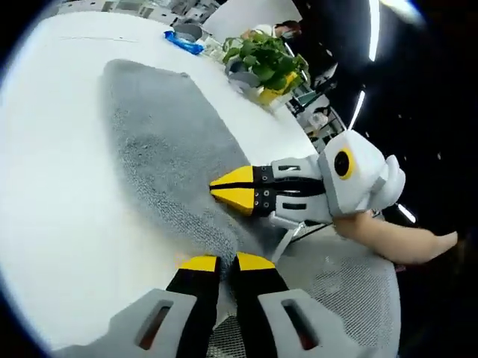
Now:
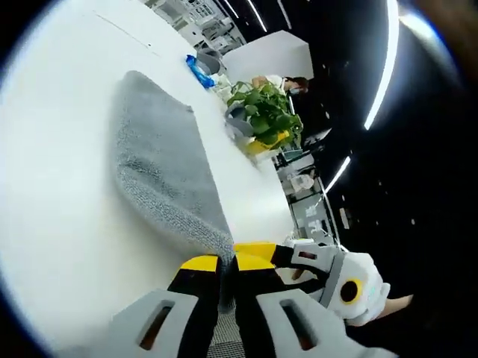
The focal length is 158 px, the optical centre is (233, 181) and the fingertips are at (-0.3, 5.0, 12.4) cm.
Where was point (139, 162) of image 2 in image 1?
[140, 139]
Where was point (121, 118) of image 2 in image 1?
[111, 107]
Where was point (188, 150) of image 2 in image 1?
[194, 111]
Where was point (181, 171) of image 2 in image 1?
[191, 134]
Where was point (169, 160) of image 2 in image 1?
[176, 126]
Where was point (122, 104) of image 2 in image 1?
[109, 93]
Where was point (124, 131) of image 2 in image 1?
[117, 115]
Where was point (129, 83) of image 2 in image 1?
[111, 72]
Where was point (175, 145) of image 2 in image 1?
[177, 109]
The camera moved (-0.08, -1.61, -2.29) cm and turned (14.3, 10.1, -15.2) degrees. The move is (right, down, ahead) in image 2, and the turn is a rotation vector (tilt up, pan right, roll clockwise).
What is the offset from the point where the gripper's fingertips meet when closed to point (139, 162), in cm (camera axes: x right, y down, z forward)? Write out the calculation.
Match in image 1: (140, 139)
Lens distortion: too large to triangulate
Estimated depth ≈ 14.7 cm
Right of the camera ≈ -10.1 cm
Down from the camera ≈ -2.1 cm
Offset = (right, down, depth) − fingertips = (-10.1, -2.1, 14.7) − (-0.3, 5.0, 12.4) = (-9.8, -7.1, 2.3) cm
If I closed now, would that point be between the fingertips? no
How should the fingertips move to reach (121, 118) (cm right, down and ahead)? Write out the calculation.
Match in image 1: (111, 107)
Lens distortion: significant, but it mostly cancels in the depth
With the camera's turn undone = (111, 107) rotated by (-14.3, -10.1, 15.2) degrees = (98, 110)
Shift in x = 98 − 121 = -23 px
Pixels from centre = 98 − 233 = -135 px
Depth = (focal length × move right − pixels from centre × move ahead) ÷ shift = (158 × (-0.08) − (-135) × (-2.29)) ÷ (-23) = (-12.64 − 309.15) ÷ (-23) = -321.79 ÷ (-23) = 14.0 cm
Right of the camera ≈ -13.1 cm
Down from the camera ≈ -7.3 cm
Offset = (right, down, depth) − fingertips = (-13.1, -7.3, 14.0) − (-0.3, 5.0, 12.4) = (-12.8, -12.3, 1.6) cm
If I closed now, would that point be between the fingertips? no
